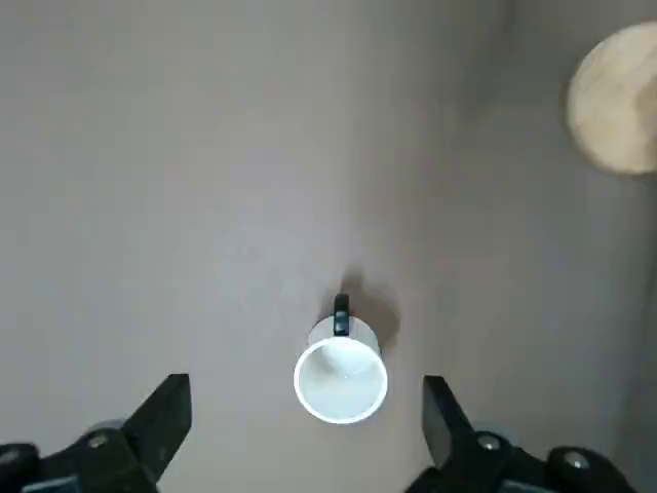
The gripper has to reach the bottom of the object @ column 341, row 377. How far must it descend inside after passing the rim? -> Around 83 mm.
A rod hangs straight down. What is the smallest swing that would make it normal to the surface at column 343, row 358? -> Around 9°.
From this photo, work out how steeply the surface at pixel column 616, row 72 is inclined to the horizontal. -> Around 6°.
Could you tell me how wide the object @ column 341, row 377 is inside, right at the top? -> Around 88 mm.
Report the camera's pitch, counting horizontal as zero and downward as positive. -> Around 80°.
